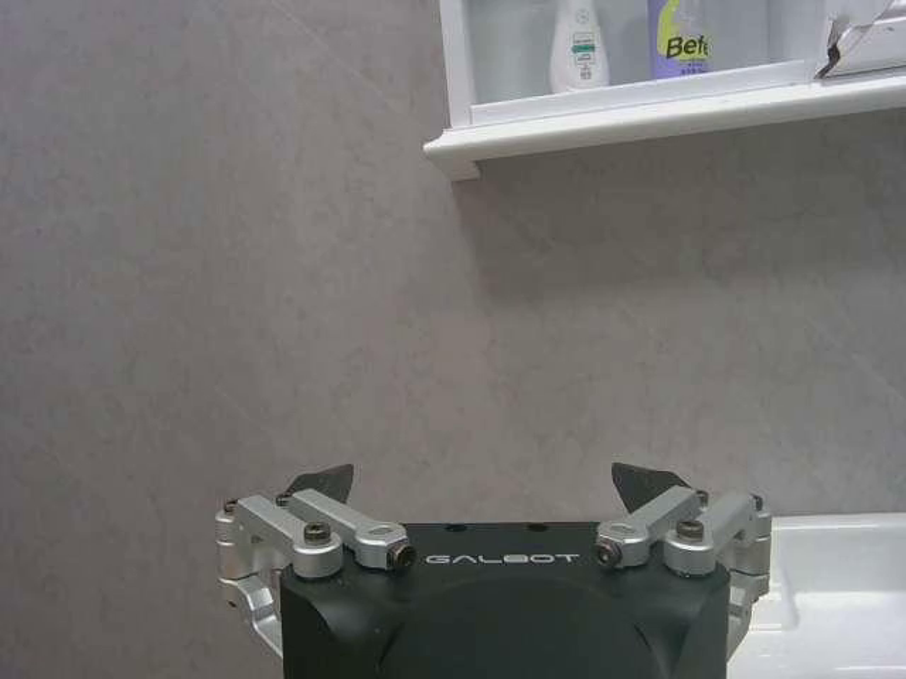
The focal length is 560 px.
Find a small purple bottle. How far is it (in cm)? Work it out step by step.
Position in the image: (681, 41)
Edges: (649, 39), (709, 36)
Span in the image = √((709 − 649)² + (39 − 36)²) = 60 px
Real span ≈ 4.4 cm
Distance from the camera = focal length × real span ÷ span in the image = 560 × 4.4 ÷ 60 = 41.1 cm
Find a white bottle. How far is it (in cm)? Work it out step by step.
Position in the image: (581, 67)
Edges: (553, 47), (602, 41)
Span in the image = √((602 − 553)² + (47 − 41)²) = 49 px
Real span ≈ 3.9 cm
Distance from the camera = focal length × real span ÷ span in the image = 560 × 3.9 ÷ 49 = 44.6 cm
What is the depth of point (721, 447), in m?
0.548
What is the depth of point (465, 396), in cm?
57.9
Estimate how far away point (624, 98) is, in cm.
42.1
